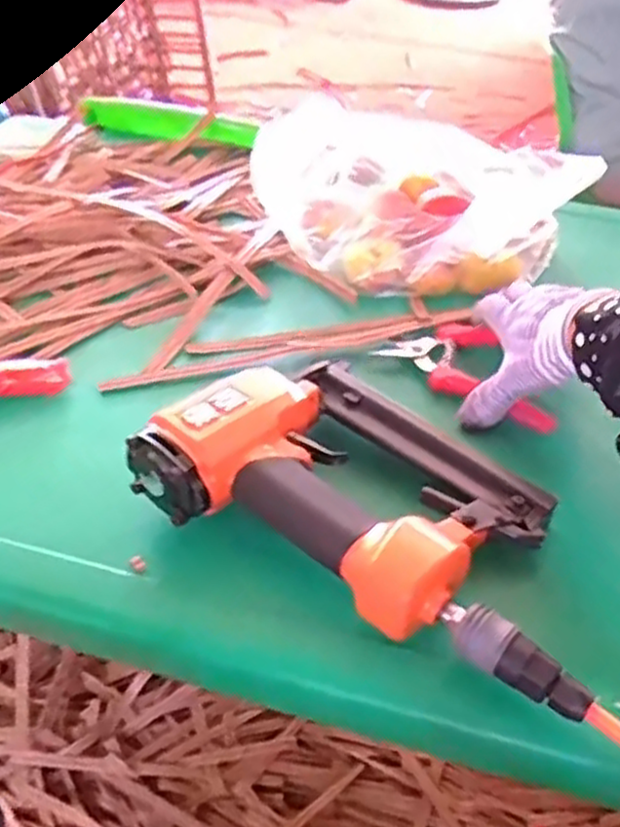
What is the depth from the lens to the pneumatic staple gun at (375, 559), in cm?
44.7
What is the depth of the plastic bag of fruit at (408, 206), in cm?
67.4
